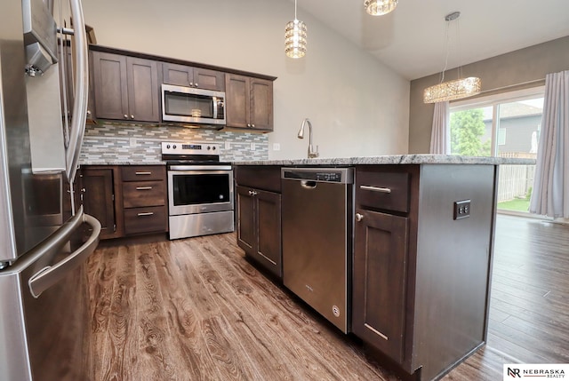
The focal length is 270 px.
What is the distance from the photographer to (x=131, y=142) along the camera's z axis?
3.24 metres

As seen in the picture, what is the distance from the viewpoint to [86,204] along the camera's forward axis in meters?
2.68

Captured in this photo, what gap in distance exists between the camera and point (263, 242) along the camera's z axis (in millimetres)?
2016

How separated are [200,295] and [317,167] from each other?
1.18 metres

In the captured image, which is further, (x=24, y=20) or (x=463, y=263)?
(x=463, y=263)

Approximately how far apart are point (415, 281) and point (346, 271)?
327 millimetres

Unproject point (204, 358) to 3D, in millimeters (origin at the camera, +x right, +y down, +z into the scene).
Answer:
(-368, 768, 1221)

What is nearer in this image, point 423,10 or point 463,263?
point 463,263

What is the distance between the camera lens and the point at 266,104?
370 cm

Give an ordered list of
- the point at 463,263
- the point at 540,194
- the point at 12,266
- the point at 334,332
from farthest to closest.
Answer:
the point at 540,194
the point at 334,332
the point at 463,263
the point at 12,266

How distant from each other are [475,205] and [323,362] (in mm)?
952

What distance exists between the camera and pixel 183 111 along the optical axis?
3178 millimetres

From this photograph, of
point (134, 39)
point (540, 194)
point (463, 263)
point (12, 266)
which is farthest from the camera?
point (540, 194)

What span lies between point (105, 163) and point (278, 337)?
8.04 feet

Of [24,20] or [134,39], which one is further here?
[134,39]

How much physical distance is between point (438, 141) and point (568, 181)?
2.00 m

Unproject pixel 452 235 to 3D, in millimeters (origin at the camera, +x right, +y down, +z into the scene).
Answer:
(664, 180, 1059)

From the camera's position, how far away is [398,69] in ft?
18.0

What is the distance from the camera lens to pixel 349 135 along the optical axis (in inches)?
197

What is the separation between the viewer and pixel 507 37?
4.03 meters

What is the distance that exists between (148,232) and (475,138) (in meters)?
5.69

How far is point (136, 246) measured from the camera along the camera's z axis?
114 inches

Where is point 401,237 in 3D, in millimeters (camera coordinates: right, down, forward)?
(426, 172, 972)
